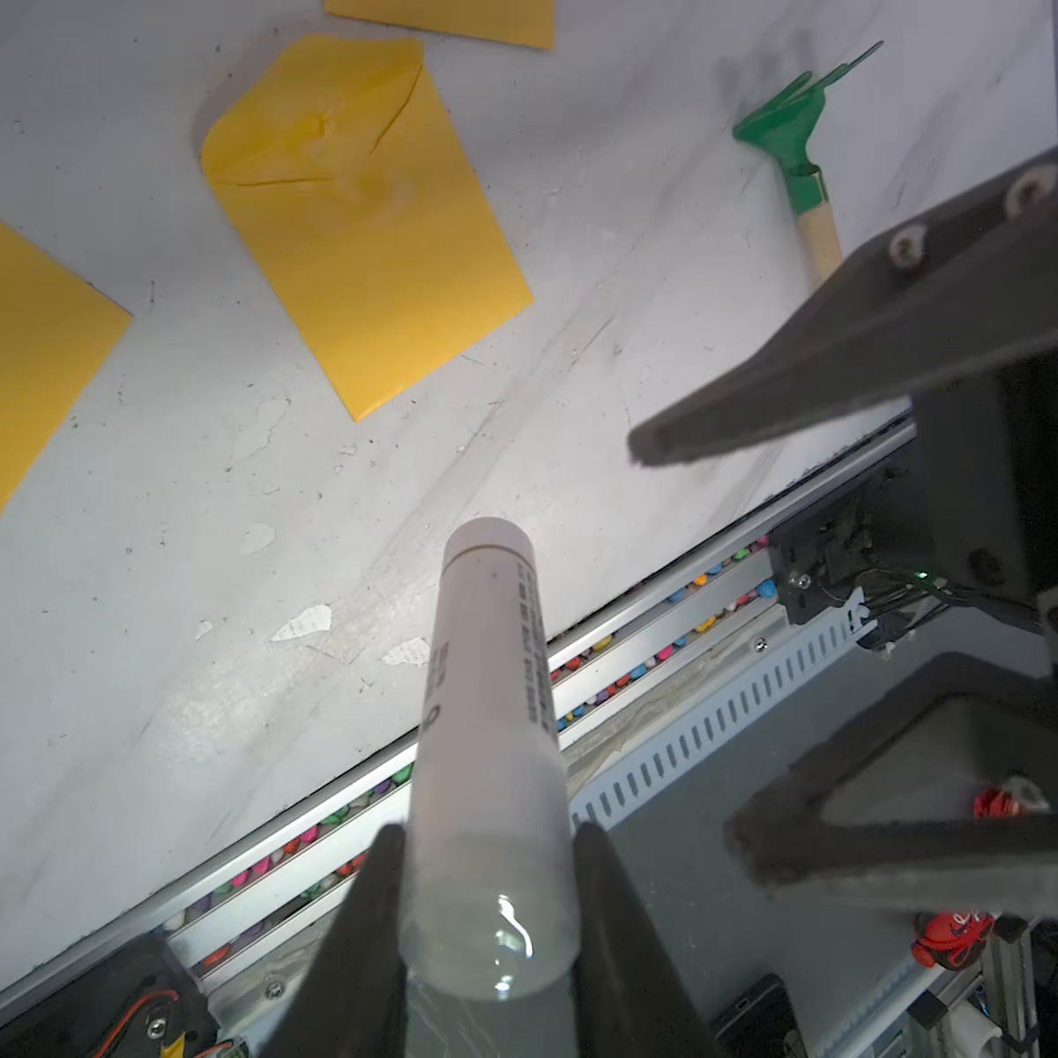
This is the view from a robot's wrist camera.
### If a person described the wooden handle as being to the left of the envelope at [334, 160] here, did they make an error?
Yes.

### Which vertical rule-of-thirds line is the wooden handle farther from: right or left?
Left.

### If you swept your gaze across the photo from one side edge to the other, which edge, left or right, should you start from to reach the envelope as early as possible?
Left.

